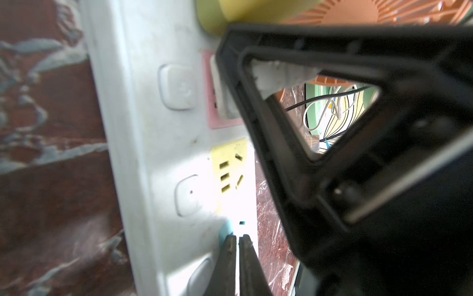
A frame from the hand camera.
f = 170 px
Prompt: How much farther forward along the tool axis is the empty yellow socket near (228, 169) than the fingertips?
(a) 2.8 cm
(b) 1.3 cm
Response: (b) 1.3 cm

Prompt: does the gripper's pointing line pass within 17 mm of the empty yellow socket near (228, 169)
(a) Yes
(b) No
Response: (b) No

